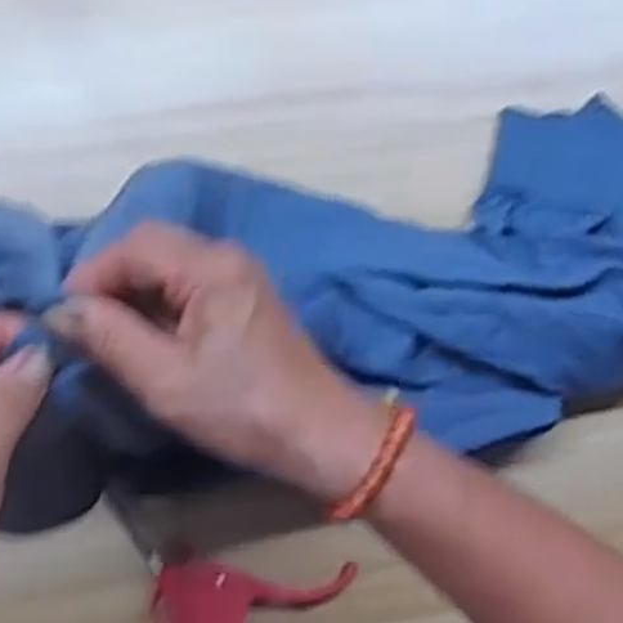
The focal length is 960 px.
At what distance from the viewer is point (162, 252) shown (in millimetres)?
370

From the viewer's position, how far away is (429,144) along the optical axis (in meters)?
0.732

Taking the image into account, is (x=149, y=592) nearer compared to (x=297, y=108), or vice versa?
(x=149, y=592)

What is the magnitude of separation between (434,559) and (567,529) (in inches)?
2.09

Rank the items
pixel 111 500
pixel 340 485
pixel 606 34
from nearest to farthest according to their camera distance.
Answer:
pixel 340 485 → pixel 111 500 → pixel 606 34

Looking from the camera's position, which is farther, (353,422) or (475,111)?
(475,111)

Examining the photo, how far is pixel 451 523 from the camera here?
36.1cm

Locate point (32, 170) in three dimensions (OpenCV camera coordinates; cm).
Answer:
(-19.2, -9.7, 66.4)

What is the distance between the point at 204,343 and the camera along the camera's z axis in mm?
356

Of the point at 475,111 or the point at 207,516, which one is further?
the point at 475,111

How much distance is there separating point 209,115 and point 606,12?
297 mm

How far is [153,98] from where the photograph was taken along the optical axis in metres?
0.690

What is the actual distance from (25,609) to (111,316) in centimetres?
28.3

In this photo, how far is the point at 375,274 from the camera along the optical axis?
1.925 ft

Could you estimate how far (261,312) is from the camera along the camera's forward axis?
36.6cm

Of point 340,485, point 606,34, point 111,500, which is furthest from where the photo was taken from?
point 606,34

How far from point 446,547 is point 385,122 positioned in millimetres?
436

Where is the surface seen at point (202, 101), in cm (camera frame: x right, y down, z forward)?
(-7.9, -15.3, 70.2)

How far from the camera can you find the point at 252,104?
714mm

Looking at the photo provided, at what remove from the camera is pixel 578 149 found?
24.90 inches

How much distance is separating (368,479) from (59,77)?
1.393 feet

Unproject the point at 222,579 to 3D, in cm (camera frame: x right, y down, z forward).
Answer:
(-5.5, 16.4, 58.6)
